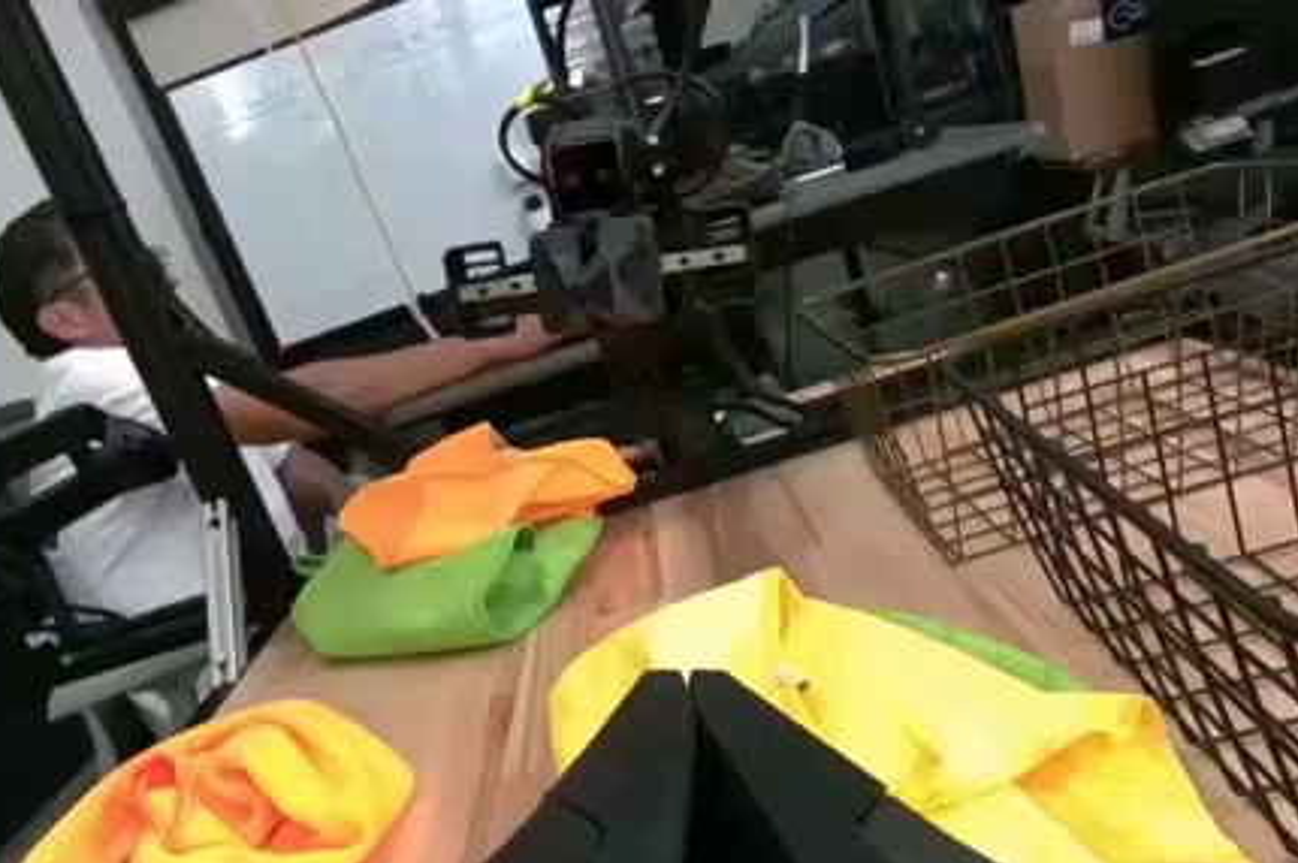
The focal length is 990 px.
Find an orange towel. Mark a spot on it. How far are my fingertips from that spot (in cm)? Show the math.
Where the fingertips would meet: at (694, 715), depth ≈ 10.9 cm
Orange towel: at (475, 487), depth ≈ 72.6 cm
Forward = object depth - fingertip depth = 72.6 - 10.9 = 61.7 cm
Right of the fingertips ≈ -10.2 cm
Down from the fingertips ≈ -6.3 cm
Total distance = √(forward² + right² + down²) = √(61.7² + (-10.2)² + (-6.3)²) = 62.9 cm
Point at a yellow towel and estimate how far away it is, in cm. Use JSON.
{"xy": [1039, 770], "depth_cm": 31.4}
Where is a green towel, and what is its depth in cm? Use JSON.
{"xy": [460, 601], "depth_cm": 63.5}
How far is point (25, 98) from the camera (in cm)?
65.3
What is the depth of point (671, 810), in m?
0.073
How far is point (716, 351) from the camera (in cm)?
76.7
